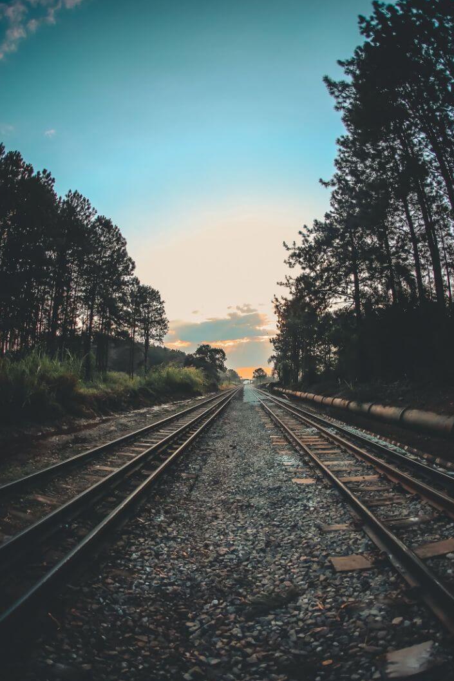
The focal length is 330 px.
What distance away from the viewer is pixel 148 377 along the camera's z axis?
79.3 ft

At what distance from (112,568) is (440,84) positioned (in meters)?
15.5

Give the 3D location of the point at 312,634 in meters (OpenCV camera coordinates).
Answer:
(0.62, 2.14, 2.29)

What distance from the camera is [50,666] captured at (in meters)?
1.98

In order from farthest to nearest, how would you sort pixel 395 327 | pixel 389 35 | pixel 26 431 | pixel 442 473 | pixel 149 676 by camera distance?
1. pixel 395 327
2. pixel 389 35
3. pixel 26 431
4. pixel 442 473
5. pixel 149 676

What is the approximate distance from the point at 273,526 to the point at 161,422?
782cm

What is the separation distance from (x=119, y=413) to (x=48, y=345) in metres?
13.5

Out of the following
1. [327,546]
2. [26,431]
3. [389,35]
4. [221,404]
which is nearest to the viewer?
[327,546]

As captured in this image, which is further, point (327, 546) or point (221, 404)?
point (221, 404)

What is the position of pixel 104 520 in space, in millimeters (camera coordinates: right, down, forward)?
(-1428, 2102, 3811)

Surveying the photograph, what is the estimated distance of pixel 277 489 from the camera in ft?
17.3

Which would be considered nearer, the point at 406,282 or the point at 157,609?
the point at 157,609

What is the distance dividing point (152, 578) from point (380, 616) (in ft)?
6.52

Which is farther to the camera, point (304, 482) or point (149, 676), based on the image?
point (304, 482)

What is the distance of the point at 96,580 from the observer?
2.92 m

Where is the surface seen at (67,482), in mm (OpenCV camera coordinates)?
(-2567, 2317, 5340)

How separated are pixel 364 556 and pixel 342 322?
17.2 m

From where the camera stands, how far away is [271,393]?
43.7m

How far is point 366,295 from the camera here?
18635 millimetres

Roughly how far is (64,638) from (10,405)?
7.94 metres

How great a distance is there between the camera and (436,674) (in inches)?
71.9

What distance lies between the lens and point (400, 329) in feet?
48.9

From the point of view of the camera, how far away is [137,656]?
2.16 metres
